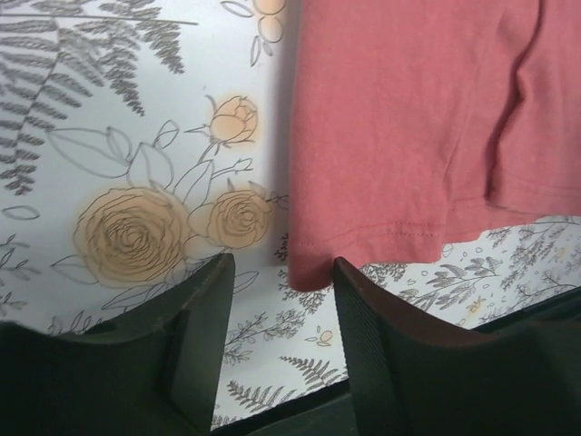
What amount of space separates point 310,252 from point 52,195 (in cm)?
9.5

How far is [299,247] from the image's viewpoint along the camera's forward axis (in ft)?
0.475

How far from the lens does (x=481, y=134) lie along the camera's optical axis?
0.192 meters

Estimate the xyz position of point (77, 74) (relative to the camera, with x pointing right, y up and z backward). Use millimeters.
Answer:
(-63, 45, -107)

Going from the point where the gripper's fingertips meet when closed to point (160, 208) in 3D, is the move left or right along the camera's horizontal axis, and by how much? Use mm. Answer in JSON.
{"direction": "left", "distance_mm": 45}

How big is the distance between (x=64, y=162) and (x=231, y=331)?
10.0 centimetres

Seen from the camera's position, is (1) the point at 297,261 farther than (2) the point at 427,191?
No

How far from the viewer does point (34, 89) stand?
0.104 meters

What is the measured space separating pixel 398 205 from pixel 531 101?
10.4 cm

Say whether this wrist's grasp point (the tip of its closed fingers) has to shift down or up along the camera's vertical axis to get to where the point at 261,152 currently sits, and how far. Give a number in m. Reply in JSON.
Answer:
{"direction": "up", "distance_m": 0.046}

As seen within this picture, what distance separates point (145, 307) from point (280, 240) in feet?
0.260

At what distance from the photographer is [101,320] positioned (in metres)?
0.137

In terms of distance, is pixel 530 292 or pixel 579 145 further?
pixel 530 292

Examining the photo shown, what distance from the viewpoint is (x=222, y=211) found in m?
0.144

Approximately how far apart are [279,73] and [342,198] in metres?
0.057

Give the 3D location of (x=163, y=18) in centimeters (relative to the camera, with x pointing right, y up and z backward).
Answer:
(-3.8, 6.4, -11.2)

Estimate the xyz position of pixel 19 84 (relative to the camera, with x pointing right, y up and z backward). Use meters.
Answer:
(-0.077, 0.040, -0.102)

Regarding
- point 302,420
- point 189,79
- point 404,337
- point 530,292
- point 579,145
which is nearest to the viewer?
point 404,337

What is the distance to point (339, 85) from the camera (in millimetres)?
137

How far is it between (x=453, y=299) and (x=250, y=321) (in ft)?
0.485

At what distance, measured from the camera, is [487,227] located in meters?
0.219

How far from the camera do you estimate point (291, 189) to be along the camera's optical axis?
14.0 centimetres

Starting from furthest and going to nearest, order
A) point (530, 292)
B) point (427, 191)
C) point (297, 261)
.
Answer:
1. point (530, 292)
2. point (427, 191)
3. point (297, 261)

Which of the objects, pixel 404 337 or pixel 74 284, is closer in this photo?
pixel 404 337

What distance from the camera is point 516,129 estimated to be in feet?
0.635

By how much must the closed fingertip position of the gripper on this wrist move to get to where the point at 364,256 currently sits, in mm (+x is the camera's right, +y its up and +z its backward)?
(41, 1, -24)

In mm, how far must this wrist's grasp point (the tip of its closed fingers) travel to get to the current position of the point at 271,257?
13
